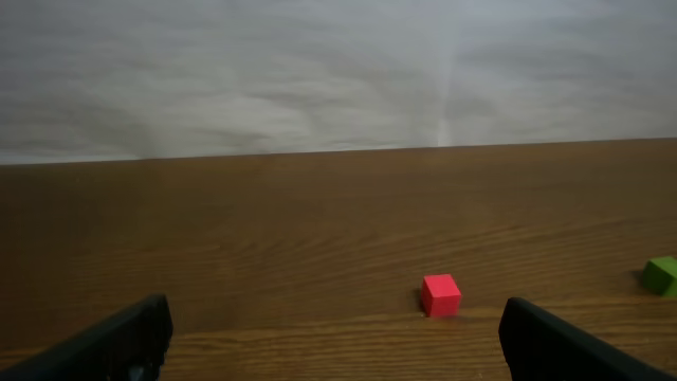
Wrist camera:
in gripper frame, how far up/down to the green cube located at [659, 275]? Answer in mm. 147 down
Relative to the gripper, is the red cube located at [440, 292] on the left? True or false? False.
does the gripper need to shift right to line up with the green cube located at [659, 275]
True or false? True.
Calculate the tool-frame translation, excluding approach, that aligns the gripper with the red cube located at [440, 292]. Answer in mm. 86 right and 140 down
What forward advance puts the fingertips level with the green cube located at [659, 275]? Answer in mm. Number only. 210
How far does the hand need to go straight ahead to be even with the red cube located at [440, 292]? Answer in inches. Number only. 6.5
